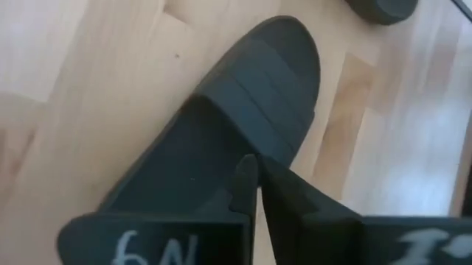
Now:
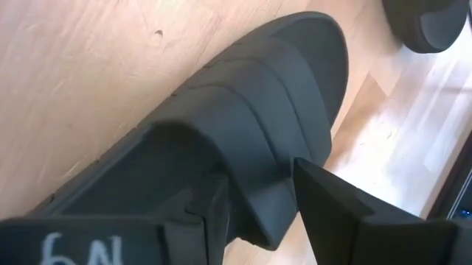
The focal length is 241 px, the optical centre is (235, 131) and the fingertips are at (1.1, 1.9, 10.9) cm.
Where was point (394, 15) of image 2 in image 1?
[355, 4]
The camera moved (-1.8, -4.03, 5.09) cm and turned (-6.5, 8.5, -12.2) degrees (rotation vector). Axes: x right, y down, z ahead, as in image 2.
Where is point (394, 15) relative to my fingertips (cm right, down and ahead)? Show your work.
Match in image 1: (355, 4)
Lens distortion: small
Without the rotation = (355, 4) rotated by (6.5, -8.5, 12.2) degrees = (345, 3)
Disparity in x = 345 − 394 = -49 px
Pixels from centre = 345 − 235 = 110 px
Depth = (focal length × move right − pixels from centre × move ahead) ÷ disparity = (241 × (-1.8) − 110 × 5.09) ÷ (-49) = (-433.8 − 559.9) ÷ (-49) = -993.7 ÷ (-49) = 20.3 cm
Right of the camera ≈ 13.7 cm
Down from the camera ≈ -9.9 cm
From the fingertips = (right, down, depth) − fingertips = (13.7, -9.9, 20.3) − (1.1, 1.9, 10.9) = (12.6, -11.8, 9.4) cm
If I closed now, would that point be between the fingertips? no
